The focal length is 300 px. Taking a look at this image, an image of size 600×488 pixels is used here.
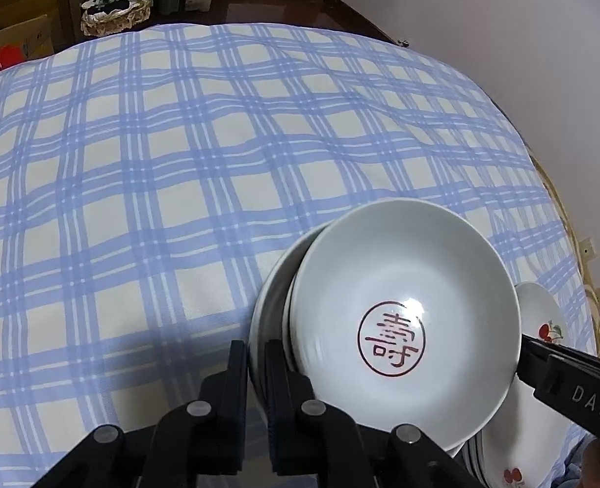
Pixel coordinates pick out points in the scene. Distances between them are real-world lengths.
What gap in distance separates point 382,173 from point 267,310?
0.550ft

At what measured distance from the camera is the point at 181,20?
1036mm

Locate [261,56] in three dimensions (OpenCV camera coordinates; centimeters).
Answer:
(-3.2, -19.5, 26.9)

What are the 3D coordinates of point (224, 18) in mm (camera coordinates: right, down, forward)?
(-319, -1133, 1162)

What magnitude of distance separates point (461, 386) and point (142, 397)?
167mm

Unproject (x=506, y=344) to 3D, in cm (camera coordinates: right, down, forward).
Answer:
(10.8, 4.7, 12.3)

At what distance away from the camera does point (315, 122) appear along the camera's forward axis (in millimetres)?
243

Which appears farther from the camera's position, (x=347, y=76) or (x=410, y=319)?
(x=347, y=76)

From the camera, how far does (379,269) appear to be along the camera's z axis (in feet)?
0.52

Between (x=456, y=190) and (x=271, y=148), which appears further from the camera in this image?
(x=456, y=190)

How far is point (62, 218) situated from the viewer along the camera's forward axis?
149mm

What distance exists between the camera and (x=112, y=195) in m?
0.16

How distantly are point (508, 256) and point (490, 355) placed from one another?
0.17 meters

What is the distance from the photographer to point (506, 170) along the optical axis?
1.076 ft

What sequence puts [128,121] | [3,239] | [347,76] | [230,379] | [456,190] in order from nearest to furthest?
[230,379], [3,239], [128,121], [456,190], [347,76]

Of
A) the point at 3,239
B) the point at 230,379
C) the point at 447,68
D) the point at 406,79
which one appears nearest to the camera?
the point at 230,379

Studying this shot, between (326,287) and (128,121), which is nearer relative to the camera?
(326,287)

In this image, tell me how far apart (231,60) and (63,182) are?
0.641 ft

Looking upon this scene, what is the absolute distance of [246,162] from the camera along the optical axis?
0.20 metres

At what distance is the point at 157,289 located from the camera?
5.87 inches

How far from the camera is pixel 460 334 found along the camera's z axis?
147 millimetres

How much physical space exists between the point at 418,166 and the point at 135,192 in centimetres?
22.9

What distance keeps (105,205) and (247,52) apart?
0.22 metres
